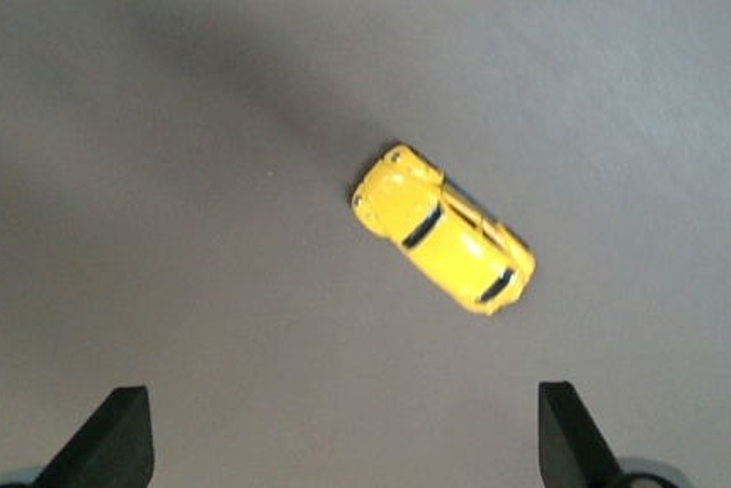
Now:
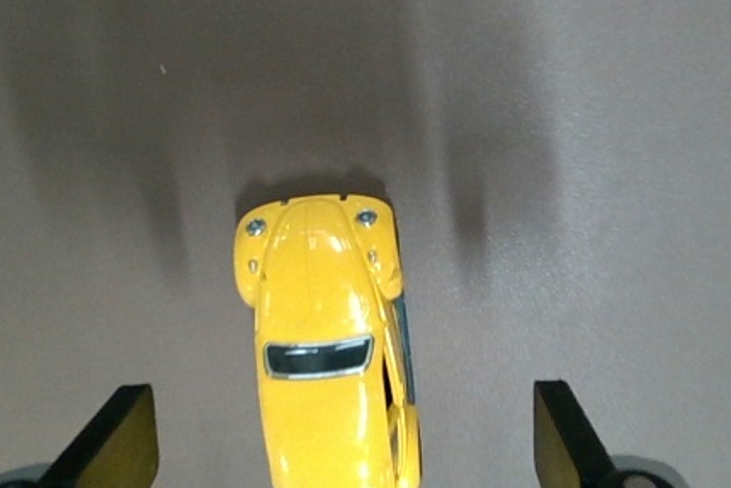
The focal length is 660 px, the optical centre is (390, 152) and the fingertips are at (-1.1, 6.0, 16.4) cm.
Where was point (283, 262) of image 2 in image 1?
[381, 205]
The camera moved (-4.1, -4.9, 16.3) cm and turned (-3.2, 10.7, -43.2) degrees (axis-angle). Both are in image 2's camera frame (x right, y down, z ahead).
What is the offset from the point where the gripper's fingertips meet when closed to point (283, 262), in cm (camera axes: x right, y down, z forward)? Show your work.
In image 1: (381, 205)
Lens distortion: small
Corrected for the turn = (381, 205) rotated by (3.2, -10.7, 43.2) degrees = (246, 106)
Parallax in y = 106 − 262 = -156 px
Pixels from centre = 106 − 152 = -46 px
Depth = (focal length × move down − pixels from centre × move ahead) / parallax = (660 × (-4.9) − (-46) × 16.3) / (-156) = (-3234 − (-749.8)) / (-156) = -2484.2 / (-156) = 15.9 cm
Right of the camera = (x − centre x) × depth / focal length = (283 − 390) × 15.9 / 660 = -2.6 cm
Down from the camera = (y − centre y) × depth / focal length = (262 − 152) × 15.9 / 660 = 2.6 cm
Offset = (right, down, depth) − fingertips = (-2.6, 2.6, 15.9) − (-1.1, 6.0, 16.4) = (-1.5, -3.4, -0.5) cm
Between the fingers? no
